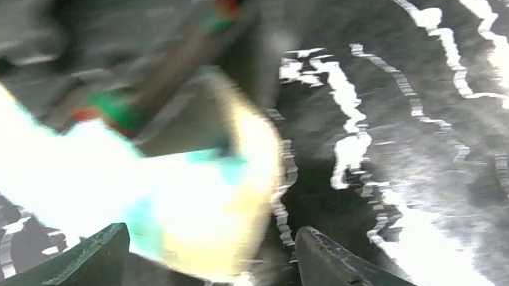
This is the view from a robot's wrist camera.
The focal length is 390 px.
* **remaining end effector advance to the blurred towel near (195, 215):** 0.006 m
